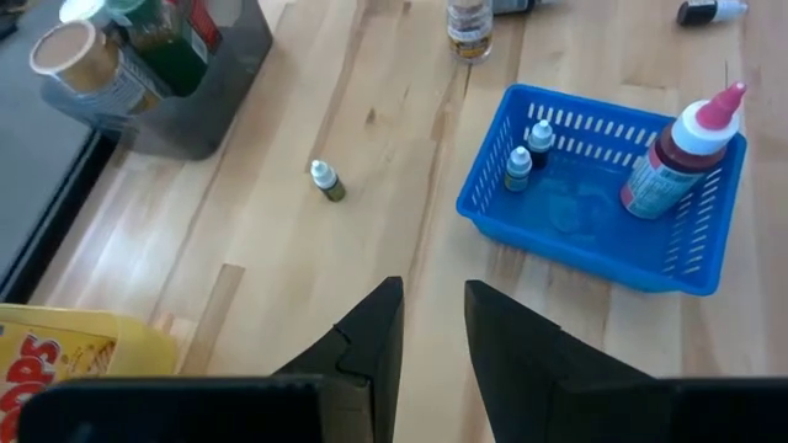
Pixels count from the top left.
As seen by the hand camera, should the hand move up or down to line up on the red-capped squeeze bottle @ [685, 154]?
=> Judging by the wrist camera, the tool tip reaches alignment with the red-capped squeeze bottle @ [685, 154] by moving up.
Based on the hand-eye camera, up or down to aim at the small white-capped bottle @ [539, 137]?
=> To point right at the small white-capped bottle @ [539, 137], the image-frame shift for the gripper is up.
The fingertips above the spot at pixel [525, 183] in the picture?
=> No.
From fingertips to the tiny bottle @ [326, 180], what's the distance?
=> The distance separating the tiny bottle @ [326, 180] from the fingertips is 23.1 cm.
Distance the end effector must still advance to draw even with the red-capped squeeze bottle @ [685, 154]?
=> The approach depth from the fingertips to the red-capped squeeze bottle @ [685, 154] is about 12.5 cm.
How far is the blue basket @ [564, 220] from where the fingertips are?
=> The gap between the jaw tips and the blue basket is about 22.9 cm.
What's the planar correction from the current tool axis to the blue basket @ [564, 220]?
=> Aligning the claw with the blue basket @ [564, 220] in the end effector's frame takes 11.7 cm right and 4.5 cm down.
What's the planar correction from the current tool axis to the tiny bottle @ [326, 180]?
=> The sideways and vertical offset from the gripper's axis to the tiny bottle @ [326, 180] is 6.8 cm left and 2.0 cm down.
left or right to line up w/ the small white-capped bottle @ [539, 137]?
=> To grasp the small white-capped bottle @ [539, 137], the jaws have to slide right.
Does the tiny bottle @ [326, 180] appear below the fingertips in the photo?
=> No.
